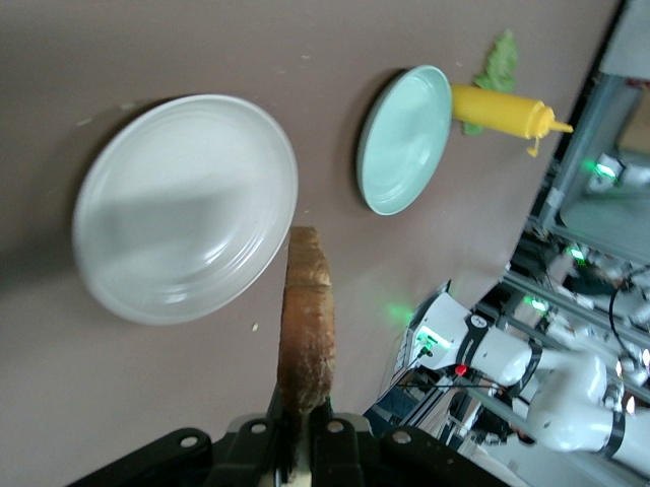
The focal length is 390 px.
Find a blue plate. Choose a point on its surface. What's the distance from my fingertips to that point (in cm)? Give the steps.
Where the fingertips would meet: pixel (303, 396), depth ≈ 16.4 cm
Blue plate: pixel (404, 132), depth ≈ 54.0 cm
Forward = object depth − fingertip depth = 54.0 − 16.4 = 37.6 cm
Right of the fingertips ≈ 11.6 cm
Down from the fingertips ≈ -22.1 cm
Total distance = √(forward² + right² + down²) = √(37.6² + 11.6² + (-22.1)²) = 45.1 cm
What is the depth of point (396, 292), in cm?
79.1
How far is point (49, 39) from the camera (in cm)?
22.6
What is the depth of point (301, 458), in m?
0.125
